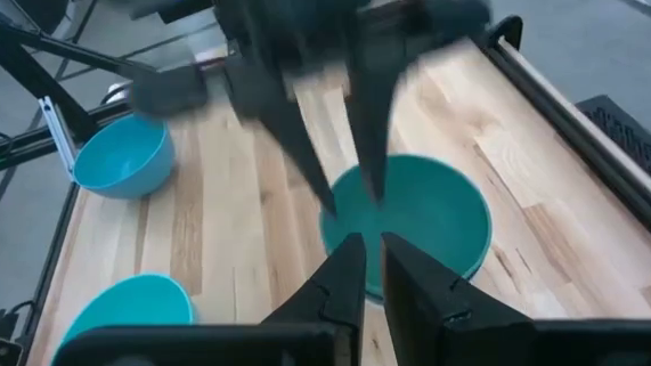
Tell me the distance between the spot at pixel (x=359, y=41) and the spot at pixel (x=210, y=176). Report lengths in cm.

It's about 44.7 cm.

Estimate depth: the spot at pixel (x=210, y=176). Report lengths in cm.

58.3 cm or so.

Please report the distance between the lens and the spot at pixel (x=194, y=196). Report lengths in cm.

Maybe 56.5 cm.

Compute the norm of the vector from the spot at pixel (x=8, y=127) to the spot at pixel (x=304, y=293). Report lengths in cm.

337.5 cm

State how much farther from the camera the spot at pixel (x=8, y=127) is than the spot at pixel (x=304, y=293). Report lengths in cm.

Close to 253.3 cm.

Is distance camera to the spot at pixel (x=583, y=225) smaller than 20 cm?

no

